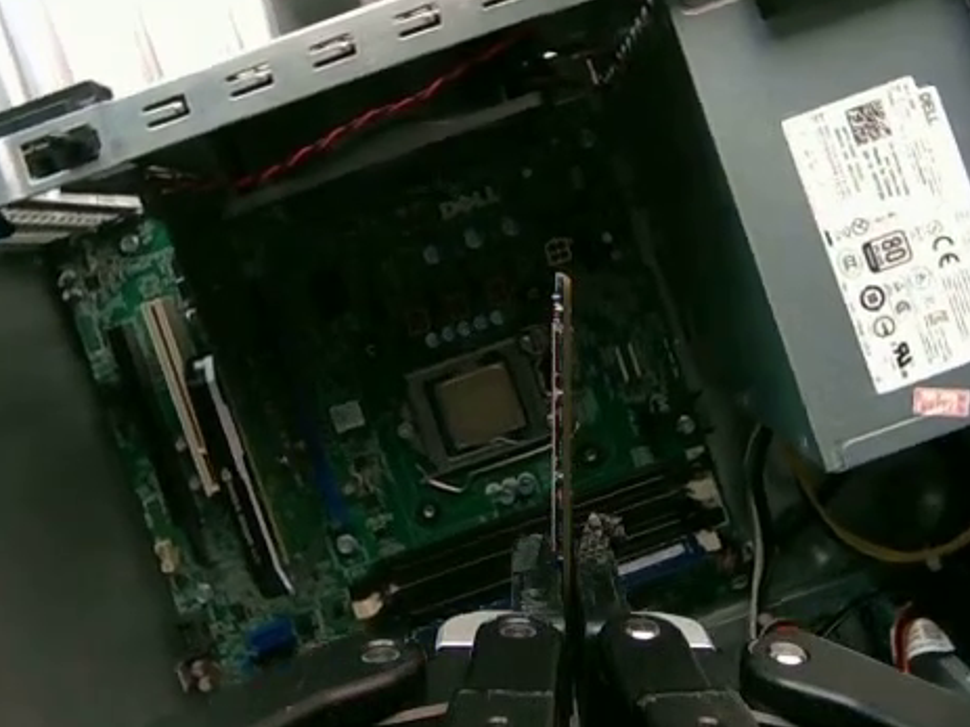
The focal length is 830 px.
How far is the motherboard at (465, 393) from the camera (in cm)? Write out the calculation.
Real size ≈ 24.6 cm
Edges: (133, 483), (676, 337)
Size in the image = √((676 - 133)² + (483 - 337)²) = 562 px
Depth = focal length · real size / size in the image = 830 · 24.6 / 562 = 36.3 cm
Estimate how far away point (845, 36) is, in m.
0.219
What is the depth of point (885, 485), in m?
0.371
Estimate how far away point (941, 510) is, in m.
0.370
